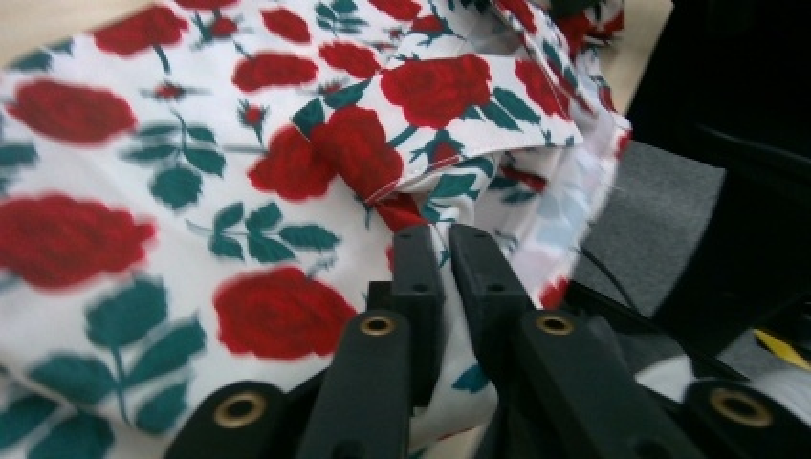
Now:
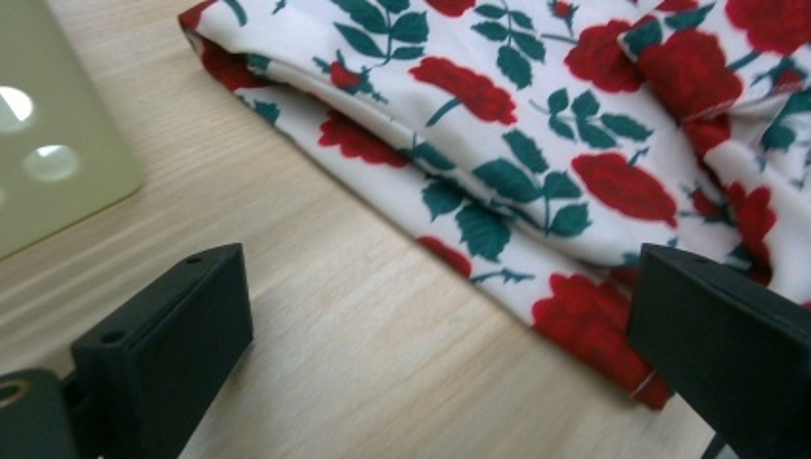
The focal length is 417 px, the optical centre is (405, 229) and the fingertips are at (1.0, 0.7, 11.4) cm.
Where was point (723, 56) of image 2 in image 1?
[382, 133]
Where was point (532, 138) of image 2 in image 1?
[159, 279]
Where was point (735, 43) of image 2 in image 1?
[392, 119]
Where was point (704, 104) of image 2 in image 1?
[374, 185]
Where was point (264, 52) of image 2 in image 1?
out of view
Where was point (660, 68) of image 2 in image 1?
[329, 150]
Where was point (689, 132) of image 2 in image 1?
[385, 216]
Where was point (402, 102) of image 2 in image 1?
out of view
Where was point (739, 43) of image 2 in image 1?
[396, 118]
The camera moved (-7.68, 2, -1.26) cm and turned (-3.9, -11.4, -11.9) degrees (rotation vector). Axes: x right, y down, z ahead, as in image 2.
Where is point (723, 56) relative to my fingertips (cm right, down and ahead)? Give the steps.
In image 1: (382, 133)
Lens distortion: small
With the camera's turn undone = (382, 133) rotated by (3.9, 11.4, 11.9) degrees = (489, 107)
Disparity in x = 489 - 723 = -234 px
Pixels from centre = 489 - 405 = 84 px
Depth = (focal length * move right - pixels from centre * move ahead) / disparity = (417 * (-7.68) - 84 * (-1.26)) / (-234) = (-3202.56 - (-105.84)) / (-234) = -3096.72 / (-234) = 13.2 cm
Right of the camera: about 10.2 cm
Down from the camera: about -5.6 cm
Offset = (right, down, depth) - fingertips = (10.2, -5.6, 13.2) - (1.0, 0.7, 11.4) = (9.2, -6.3, 1.8) cm
Between the fingers? no
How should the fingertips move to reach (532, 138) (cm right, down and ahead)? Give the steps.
In image 1: (159, 279)
Lens distortion: small
With the camera's turn undone = (159, 279) rotated by (3.9, 11.4, 11.9) degrees = (259, 208)
Disparity in x = 259 - 532 = -273 px
Pixels from centre = 259 - 405 = -146 px
Depth = (focal length * move right - pixels from centre * move ahead) / disparity = (417 * (-7.68) - (-146) * (-1.26)) / (-273) = (-3202.56 - 183.96) / (-273) = -3386.52 / (-273) = 12.4 cm
Right of the camera = (x - centre x) * depth / focal length = (532 - 405) * 12.4 / 417 = 3.8 cm
Down from the camera = (y - centre y) * depth / focal length = (138 - 229) * 12.4 / 417 = -2.7 cm
Offset = (right, down, depth) - fingertips = (3.8, -2.7, 12.4) - (1.0, 0.7, 11.4) = (2.8, -3.4, 1.0) cm
Between the fingers? no
